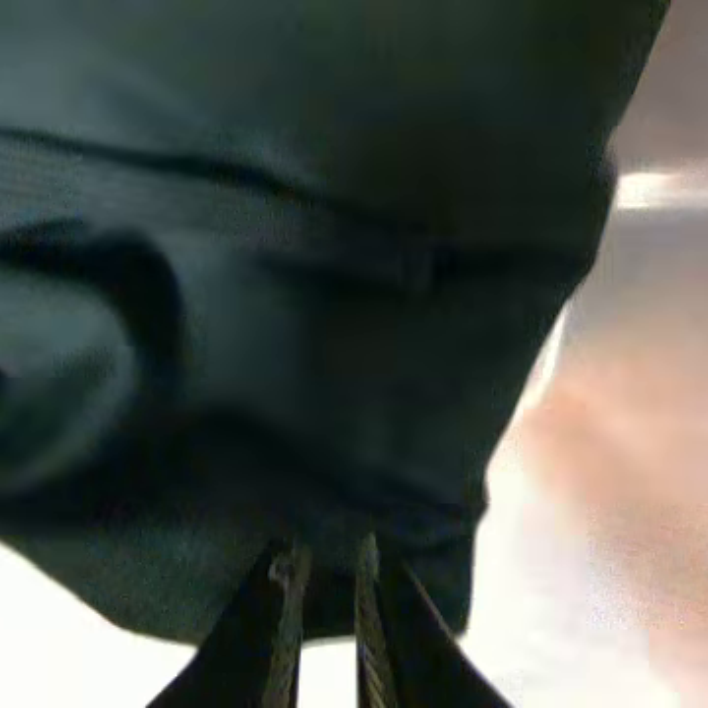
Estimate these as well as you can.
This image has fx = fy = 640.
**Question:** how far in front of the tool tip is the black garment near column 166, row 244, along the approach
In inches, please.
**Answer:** 4.4 inches

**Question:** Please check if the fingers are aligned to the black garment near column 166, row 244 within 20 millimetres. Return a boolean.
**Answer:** False

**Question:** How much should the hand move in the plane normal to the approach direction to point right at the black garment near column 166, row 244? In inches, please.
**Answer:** 1.9 inches to the left, 0.9 inches up

